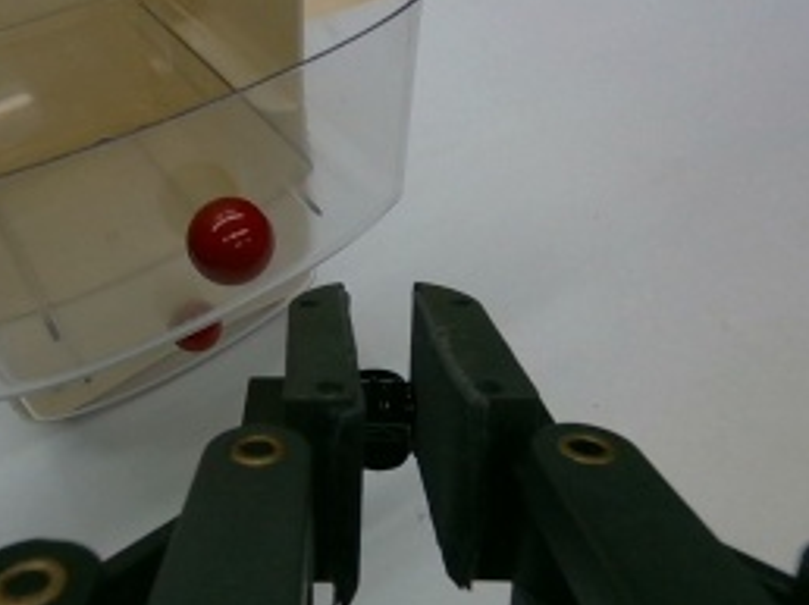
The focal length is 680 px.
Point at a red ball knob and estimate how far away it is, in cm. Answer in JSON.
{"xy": [230, 239], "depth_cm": 13.0}
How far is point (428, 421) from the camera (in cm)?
9.4
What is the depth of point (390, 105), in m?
0.155
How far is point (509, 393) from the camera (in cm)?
7.7
